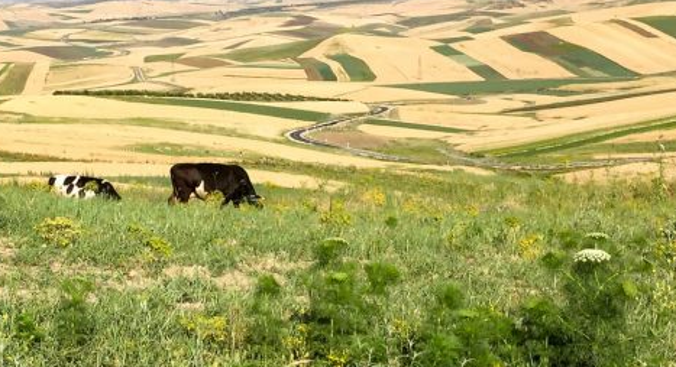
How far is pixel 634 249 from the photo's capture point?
43.6 feet

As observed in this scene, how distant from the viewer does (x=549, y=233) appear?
1408 centimetres

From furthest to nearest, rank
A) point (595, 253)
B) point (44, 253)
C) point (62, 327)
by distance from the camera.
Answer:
1. point (44, 253)
2. point (595, 253)
3. point (62, 327)

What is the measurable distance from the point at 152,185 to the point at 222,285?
62.5 ft

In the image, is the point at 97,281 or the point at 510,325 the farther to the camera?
the point at 97,281

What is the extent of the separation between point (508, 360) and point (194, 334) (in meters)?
3.25

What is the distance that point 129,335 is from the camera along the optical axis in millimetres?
7697

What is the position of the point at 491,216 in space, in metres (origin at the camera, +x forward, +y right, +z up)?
(18.22, 3.50, -0.72)

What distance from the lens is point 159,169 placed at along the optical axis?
3559 cm

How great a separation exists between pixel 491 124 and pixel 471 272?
2314 inches

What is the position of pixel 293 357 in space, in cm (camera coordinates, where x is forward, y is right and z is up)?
(768, -50, -178)

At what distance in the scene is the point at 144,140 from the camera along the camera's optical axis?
4721cm

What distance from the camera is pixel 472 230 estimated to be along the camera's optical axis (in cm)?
1456

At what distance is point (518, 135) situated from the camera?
61.8 metres

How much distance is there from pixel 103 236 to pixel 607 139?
51259 millimetres

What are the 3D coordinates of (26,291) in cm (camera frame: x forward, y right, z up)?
(864, -386, -136)

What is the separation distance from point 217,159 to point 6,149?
1255cm

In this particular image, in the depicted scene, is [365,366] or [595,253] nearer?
[365,366]

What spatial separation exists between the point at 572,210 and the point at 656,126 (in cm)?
4376

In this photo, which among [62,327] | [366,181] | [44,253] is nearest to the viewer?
[62,327]

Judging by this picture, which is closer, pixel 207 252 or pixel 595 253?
pixel 595 253

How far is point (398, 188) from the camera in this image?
30922mm

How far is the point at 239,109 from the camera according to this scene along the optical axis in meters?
73.7
